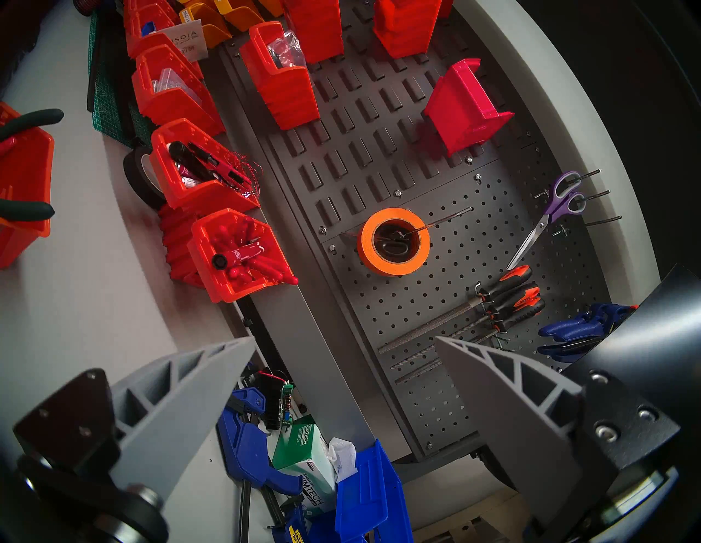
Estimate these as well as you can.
Checking the tissue box @ x=302, y=455 against the surface at x=230, y=513, the farther from the camera turns out to be the tissue box @ x=302, y=455.
In this image, the depth of the surface at x=404, y=333 is roughly 47.9 centimeters.
Seen from the camera, the surface at x=236, y=60 lies at a depth of 48.5 centimeters.
The range from the camera to the surface at x=331, y=387 is 44.8 centimeters.
As far as I can tell, the surface at x=341, y=442 is 43.2 centimeters from the camera.
From the lens, the surface at x=455, y=394 is about 47.8 centimeters away.
The surface at x=266, y=124 lies at roughly 48.4 centimeters from the camera.
